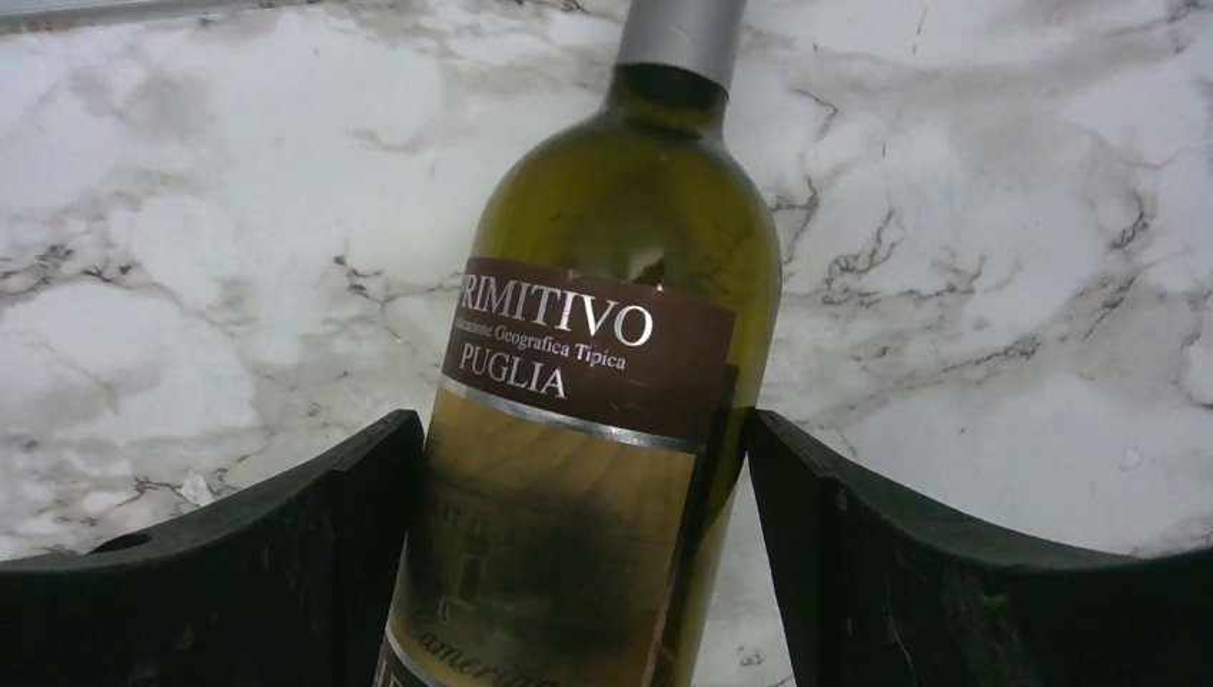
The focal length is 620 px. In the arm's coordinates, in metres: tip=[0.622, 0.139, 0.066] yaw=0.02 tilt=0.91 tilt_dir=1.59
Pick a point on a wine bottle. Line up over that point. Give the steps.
Wine bottle: pixel (617, 308)
Where the gripper would land: (587, 425)
Gap right in the picture ≈ 0.007 m
Gap up in the picture ≈ 0.024 m
Picture right, in the arm's axes = (cos(yaw), sin(yaw)) = (cos(0.02), sin(0.02)) = (1.000, 0.020)
Picture up, in the arm's axes = (-sin(yaw), cos(yaw)) = (-0.020, 1.000)
Move = gap right × picture right + gap up × picture up = 0.007 × (1.000, 0.020) + 0.024 × (-0.020, 1.000) = (0.007, 0.024) m
Target = tip + move = (0.622, 0.139) + (0.007, 0.024) = (0.629, 0.163) m
Length of the move = √(0.007² + 0.024²) = 0.025 m
Lined up before the move (within 0.02 m)? 0.025 ≥ 0.02, so no
